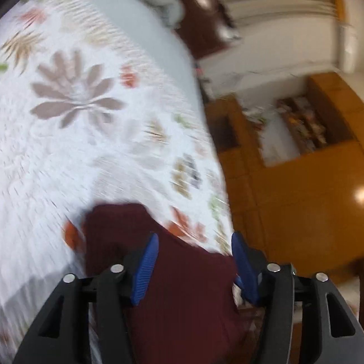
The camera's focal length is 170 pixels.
Input: Depth reading at the spot at pixel (245, 262)? Round it. Reply in plain English.
Output: It's 0.08 m away.
Input: The orange wooden wardrobe at (321, 202) or the spot at pixel (78, 208), farther from camera? Reply in plain English.
Output: Farther: the orange wooden wardrobe at (321, 202)
Input: The white floral quilt at (63, 146) is less than 0.33 m from camera, true?
Output: Yes.
Input: Guess how far the spot at pixel (245, 74) is from the lens. Round it. Reply in plain English.
Output: Approximately 1.75 m.
Input: Can you tell how far the spot at pixel (67, 241) is from the camera? Round it. Reply in plain English.
Output: About 0.13 m.
Input: Could you estimate how far the spot at pixel (94, 190) is from the camera? Round it. Reply in plain English.
Output: 0.17 m or so.
Input: Looking at this photo, is the spot at pixel (189, 52) or the spot at pixel (274, 82) farther from where the picture was taken? Reply in plain English.
Output: The spot at pixel (274, 82), by depth.
